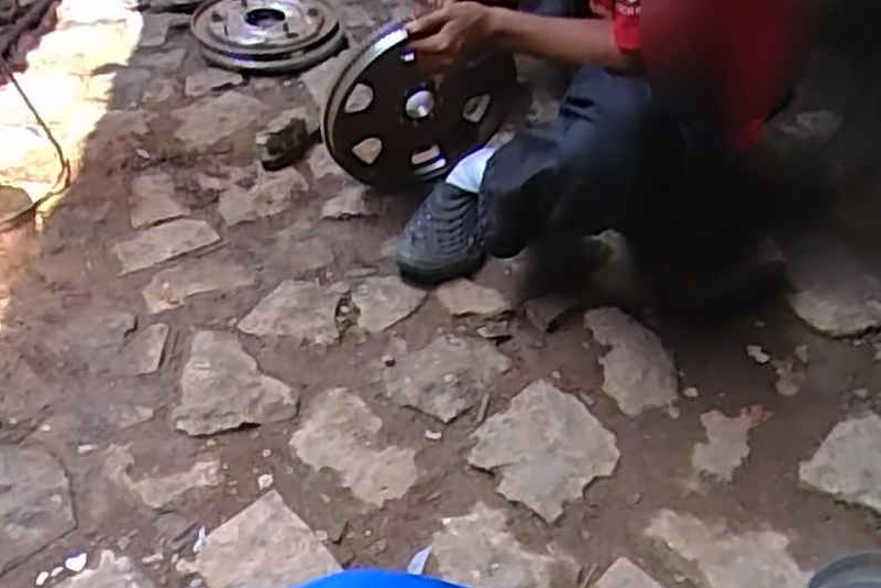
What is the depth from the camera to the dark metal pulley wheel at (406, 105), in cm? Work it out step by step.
Edges: (324, 104), (511, 104)
Real span across the view ≈ 30.2 cm
Span in the image = 511 - 324 = 187 px
Focal length ≈ 840 px
Distance = focal length × real span / span in the image = 840 × 30.2 / 187 = 135.7 cm
